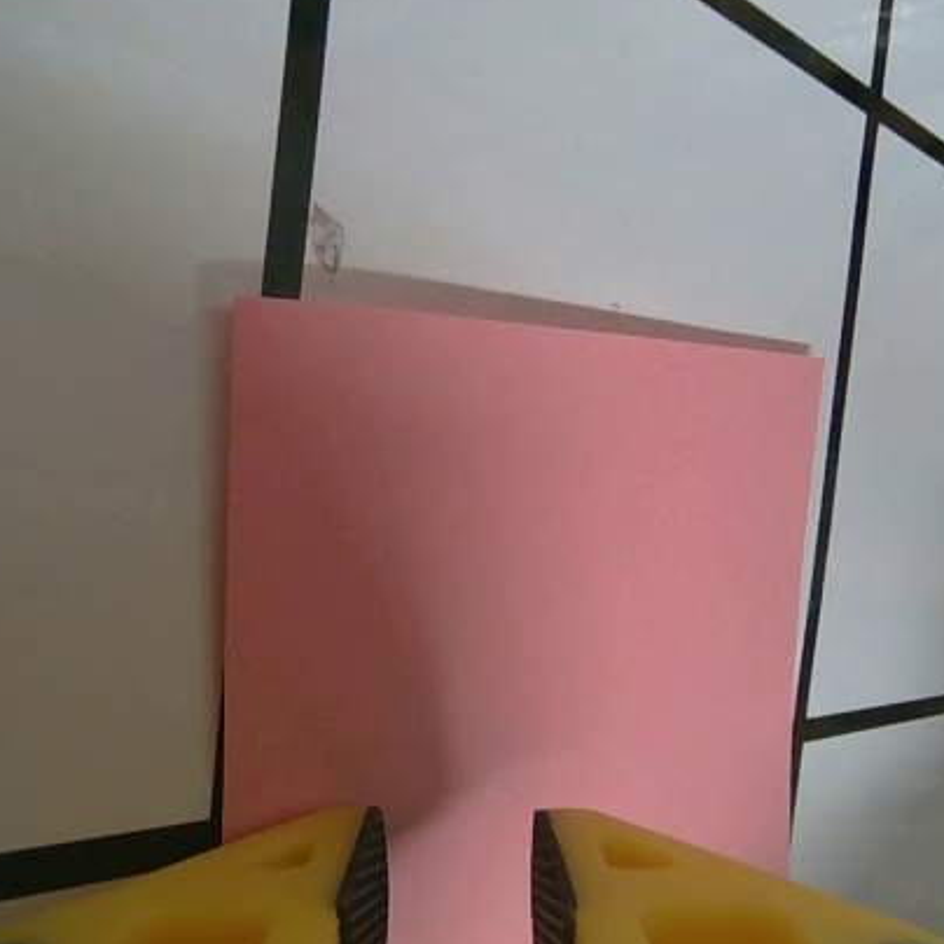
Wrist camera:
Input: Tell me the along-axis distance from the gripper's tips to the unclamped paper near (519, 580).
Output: about 2.2 cm
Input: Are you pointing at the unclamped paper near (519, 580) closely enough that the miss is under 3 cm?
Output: yep
